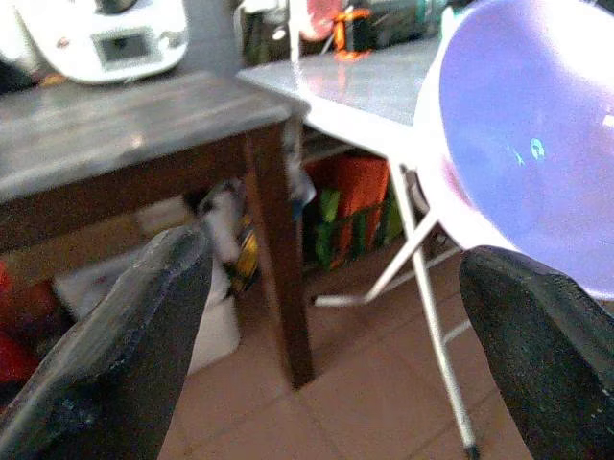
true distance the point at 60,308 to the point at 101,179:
0.762 meters.
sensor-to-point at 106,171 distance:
0.483 meters.
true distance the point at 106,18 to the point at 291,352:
0.811 meters.
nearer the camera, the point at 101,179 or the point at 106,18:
The point at 101,179.
